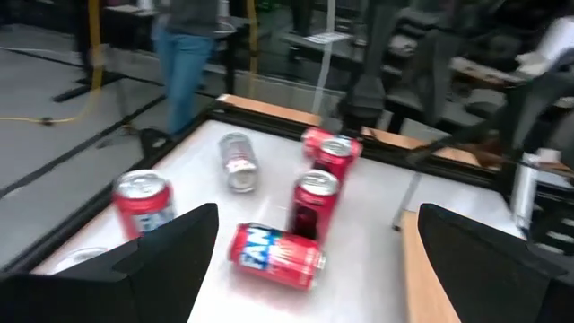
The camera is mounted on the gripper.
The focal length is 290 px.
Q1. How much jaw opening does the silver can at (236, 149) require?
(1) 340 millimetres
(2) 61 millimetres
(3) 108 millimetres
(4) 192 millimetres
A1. 2

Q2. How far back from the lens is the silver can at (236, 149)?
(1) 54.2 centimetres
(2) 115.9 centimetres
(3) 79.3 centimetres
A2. 1

